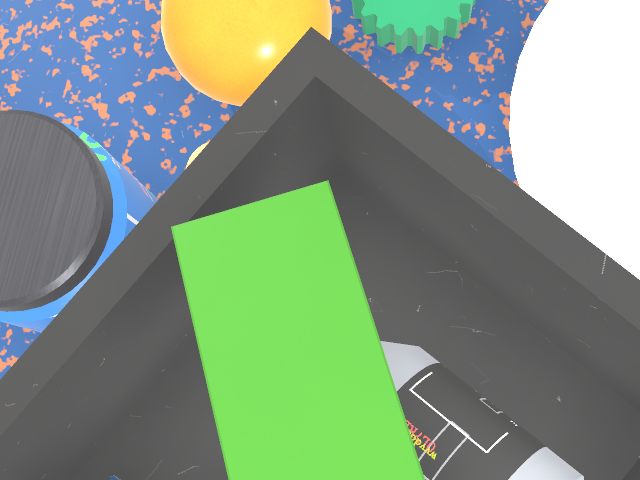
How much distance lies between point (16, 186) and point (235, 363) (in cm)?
11.2

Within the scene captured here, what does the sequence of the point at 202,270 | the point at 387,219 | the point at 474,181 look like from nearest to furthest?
the point at 202,270
the point at 474,181
the point at 387,219

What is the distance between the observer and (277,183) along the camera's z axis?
36.3cm

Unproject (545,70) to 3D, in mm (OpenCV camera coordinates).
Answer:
(98, -74, 416)

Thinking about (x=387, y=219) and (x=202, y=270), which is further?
(x=387, y=219)

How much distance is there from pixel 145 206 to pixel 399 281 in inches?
4.57

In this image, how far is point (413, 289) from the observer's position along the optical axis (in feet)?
1.364

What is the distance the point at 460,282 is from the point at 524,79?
0.300 ft

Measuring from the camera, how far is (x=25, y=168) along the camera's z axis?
32.7 cm

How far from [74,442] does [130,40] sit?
0.190m

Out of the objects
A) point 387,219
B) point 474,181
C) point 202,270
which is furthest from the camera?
point 387,219

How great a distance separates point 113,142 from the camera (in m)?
0.444

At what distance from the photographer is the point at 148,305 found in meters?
0.335

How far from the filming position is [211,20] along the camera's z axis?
0.381m

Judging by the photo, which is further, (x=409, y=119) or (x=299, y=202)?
(x=409, y=119)

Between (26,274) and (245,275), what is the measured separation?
8.6 cm

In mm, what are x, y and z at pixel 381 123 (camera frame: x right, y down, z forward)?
(20, -38, 310)

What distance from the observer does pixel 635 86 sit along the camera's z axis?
1.391 feet

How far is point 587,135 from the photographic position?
0.418 meters

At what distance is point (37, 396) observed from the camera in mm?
304

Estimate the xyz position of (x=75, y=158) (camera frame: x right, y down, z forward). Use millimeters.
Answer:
(-83, -28, 327)

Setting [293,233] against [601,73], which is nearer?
[293,233]

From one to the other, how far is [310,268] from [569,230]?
0.083 m
